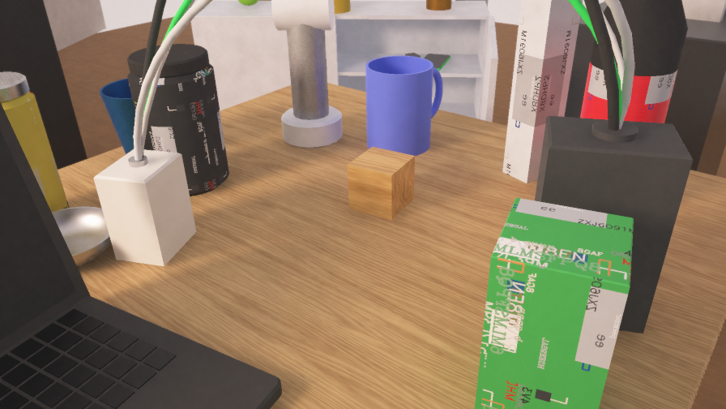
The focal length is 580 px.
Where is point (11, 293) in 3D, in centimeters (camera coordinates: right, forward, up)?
(-25.9, 42.7, -6.5)

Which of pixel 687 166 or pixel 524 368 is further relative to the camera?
pixel 687 166

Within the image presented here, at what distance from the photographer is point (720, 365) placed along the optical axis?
1.503 metres

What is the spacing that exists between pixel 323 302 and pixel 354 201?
0.155 metres

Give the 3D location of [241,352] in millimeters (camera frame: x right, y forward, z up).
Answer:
(-91, 435, -111)

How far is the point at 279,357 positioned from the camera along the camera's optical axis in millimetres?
429

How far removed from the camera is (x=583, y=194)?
1.308ft

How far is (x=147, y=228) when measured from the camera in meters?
0.512

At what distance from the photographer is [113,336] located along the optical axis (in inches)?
17.13

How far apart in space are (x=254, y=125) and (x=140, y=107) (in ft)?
1.182

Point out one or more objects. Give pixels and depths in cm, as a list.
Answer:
- cube (381,182): 58.2 cm
- mug (401,103): 69.3 cm
- box (553,307): 30.9 cm
- jar (185,114): 60.0 cm

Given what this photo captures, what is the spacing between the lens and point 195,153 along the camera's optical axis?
624mm

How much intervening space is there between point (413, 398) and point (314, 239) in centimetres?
21.6

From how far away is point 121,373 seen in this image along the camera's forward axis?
1.315ft

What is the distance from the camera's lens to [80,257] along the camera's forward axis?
51.1cm

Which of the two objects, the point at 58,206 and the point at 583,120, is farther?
the point at 58,206

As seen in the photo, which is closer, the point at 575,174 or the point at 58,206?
the point at 575,174

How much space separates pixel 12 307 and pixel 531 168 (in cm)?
51.6
